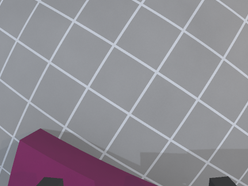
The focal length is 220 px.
the surface at (209, 101) distance to camera = 6.0 inches.
true distance the surface at (44, 172) to the surface at (241, 121) = 5.8 inches.
the surface at (212, 105) distance from the surface at (33, 170) = 5.3 inches.
the surface at (44, 172) range from camera = 5.3 inches.
the surface at (154, 33) depth estimate = 5.9 inches.
straight-line distance the surface at (154, 33) to the surface at (209, 101) = 2.5 inches.
